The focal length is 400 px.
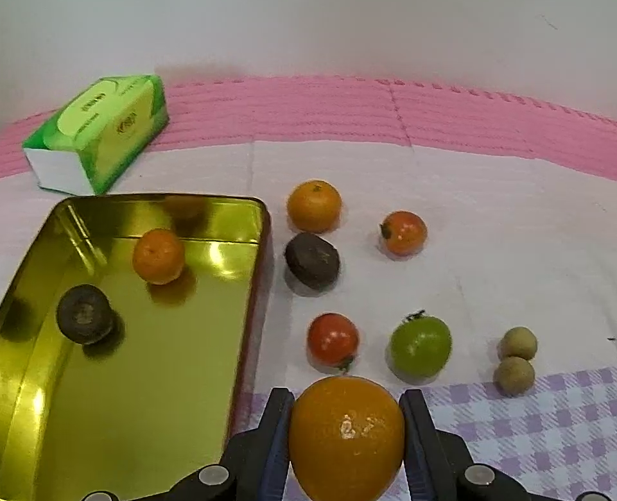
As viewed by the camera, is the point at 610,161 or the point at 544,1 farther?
the point at 610,161

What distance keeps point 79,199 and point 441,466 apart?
297mm

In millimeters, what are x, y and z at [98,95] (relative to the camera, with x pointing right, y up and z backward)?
(-216, 163, -343)

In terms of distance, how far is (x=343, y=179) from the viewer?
347 mm

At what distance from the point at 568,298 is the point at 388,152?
0.214 meters

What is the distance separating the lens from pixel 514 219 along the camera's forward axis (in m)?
0.321

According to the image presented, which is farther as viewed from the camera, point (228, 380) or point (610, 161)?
point (610, 161)

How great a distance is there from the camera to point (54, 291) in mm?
265

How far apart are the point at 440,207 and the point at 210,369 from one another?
0.227 meters

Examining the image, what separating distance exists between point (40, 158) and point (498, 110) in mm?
527

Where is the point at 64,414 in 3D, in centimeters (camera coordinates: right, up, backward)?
(-16.5, -10.1, -21.0)

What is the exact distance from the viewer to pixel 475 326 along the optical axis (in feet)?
0.828

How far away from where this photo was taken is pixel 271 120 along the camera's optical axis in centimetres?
40.9

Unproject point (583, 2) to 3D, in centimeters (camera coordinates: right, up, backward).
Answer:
(34.2, 34.6, -34.9)

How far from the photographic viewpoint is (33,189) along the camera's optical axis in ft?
1.162

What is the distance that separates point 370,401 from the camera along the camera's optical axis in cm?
9.7

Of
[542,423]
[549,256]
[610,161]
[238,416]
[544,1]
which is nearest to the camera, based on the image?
[238,416]

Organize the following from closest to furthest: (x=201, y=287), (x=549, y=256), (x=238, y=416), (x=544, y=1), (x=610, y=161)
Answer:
(x=238, y=416)
(x=201, y=287)
(x=549, y=256)
(x=544, y=1)
(x=610, y=161)

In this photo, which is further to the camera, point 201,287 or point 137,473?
point 201,287

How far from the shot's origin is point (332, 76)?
47.8cm

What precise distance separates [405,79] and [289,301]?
0.364m

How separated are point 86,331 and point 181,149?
21.8 cm

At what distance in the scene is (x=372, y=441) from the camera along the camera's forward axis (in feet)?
0.292
